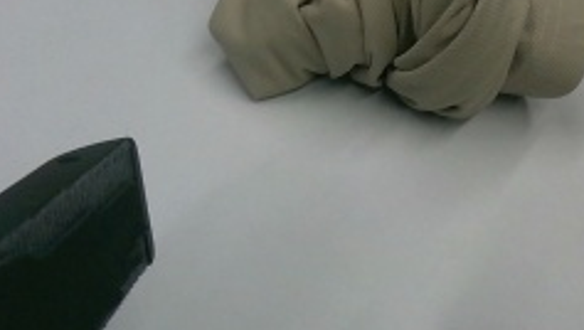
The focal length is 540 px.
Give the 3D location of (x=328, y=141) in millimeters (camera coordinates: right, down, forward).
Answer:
(15, -9, 202)

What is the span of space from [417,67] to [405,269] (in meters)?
0.071

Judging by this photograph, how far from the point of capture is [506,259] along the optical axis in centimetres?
16.6

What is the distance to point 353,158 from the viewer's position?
196 millimetres

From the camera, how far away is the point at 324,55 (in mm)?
196

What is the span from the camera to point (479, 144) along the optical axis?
0.206 meters

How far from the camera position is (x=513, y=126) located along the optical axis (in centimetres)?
21.4

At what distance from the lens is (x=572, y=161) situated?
0.201 metres

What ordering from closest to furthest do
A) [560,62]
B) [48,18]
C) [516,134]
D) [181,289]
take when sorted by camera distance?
[181,289]
[560,62]
[516,134]
[48,18]

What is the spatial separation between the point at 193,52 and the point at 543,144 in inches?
5.95

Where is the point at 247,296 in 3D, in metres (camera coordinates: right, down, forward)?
(-0.012, 0.037, 0.155)

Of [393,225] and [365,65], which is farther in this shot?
[365,65]

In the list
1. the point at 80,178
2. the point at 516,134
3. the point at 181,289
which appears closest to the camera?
the point at 80,178

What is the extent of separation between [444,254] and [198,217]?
0.079 meters

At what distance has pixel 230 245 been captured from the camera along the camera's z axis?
167 millimetres

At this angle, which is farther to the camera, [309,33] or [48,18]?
[48,18]

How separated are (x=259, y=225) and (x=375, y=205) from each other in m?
0.040

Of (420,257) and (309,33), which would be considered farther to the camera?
(309,33)

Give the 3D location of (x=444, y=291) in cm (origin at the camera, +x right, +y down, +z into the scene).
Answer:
(4.7, 3.9, 15.7)

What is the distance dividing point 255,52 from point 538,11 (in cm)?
10.5

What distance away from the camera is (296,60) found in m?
0.200

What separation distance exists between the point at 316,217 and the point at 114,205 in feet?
0.322

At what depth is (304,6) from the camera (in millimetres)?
193
